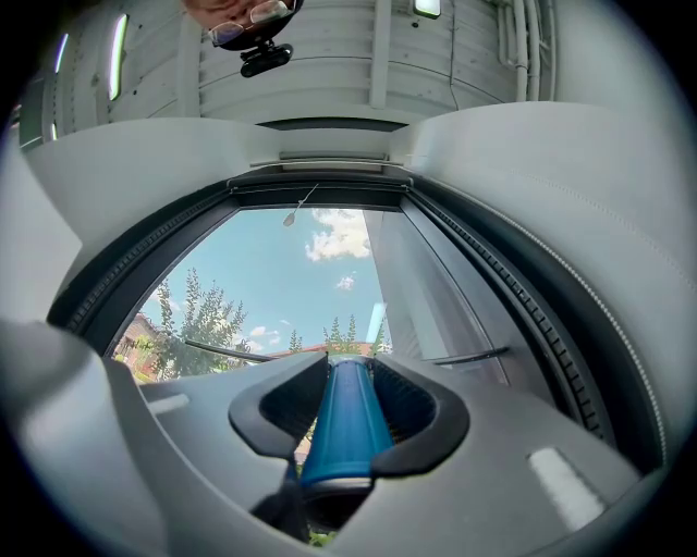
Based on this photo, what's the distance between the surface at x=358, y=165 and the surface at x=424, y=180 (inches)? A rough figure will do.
Approximately 31 in.
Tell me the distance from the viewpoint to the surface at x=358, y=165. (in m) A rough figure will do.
Approximately 1.08 m.
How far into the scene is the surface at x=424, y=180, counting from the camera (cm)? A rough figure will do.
Approximately 49 cm.
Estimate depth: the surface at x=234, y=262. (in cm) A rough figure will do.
Approximately 44 cm.
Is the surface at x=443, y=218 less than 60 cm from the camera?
Yes.
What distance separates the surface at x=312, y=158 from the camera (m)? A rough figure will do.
Approximately 1.00 m.
